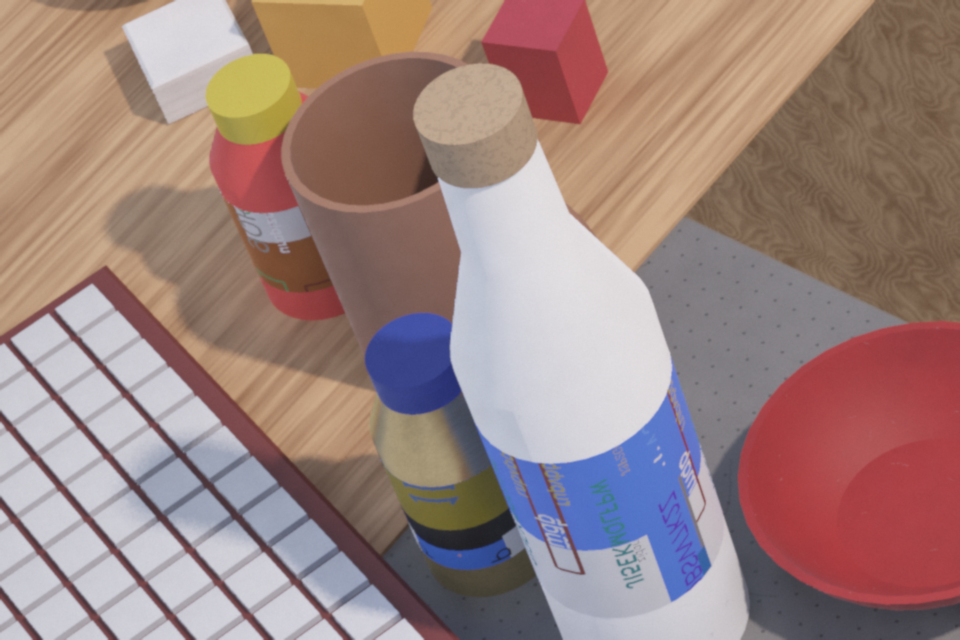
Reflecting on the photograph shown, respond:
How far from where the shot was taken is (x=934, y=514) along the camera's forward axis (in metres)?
1.04

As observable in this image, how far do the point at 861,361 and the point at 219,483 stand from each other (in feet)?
0.71

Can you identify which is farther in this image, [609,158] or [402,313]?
[609,158]

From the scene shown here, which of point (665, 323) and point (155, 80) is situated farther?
point (155, 80)

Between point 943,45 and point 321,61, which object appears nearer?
point 321,61

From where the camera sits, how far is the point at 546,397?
0.93 meters

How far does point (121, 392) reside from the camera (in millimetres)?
1155

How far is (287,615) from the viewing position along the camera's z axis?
106.5cm

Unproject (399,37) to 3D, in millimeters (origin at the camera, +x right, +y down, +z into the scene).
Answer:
(-30, -105, 1242)

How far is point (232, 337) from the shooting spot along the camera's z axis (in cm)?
117.9

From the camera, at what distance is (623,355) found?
93.3 centimetres

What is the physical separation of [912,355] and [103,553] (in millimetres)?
274

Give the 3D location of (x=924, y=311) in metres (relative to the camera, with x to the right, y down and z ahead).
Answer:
(0.251, -0.005, 1.881)

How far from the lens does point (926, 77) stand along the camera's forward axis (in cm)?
170.7

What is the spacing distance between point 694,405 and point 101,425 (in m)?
0.20

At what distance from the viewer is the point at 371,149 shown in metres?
1.13

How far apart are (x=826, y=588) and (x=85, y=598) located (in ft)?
0.82
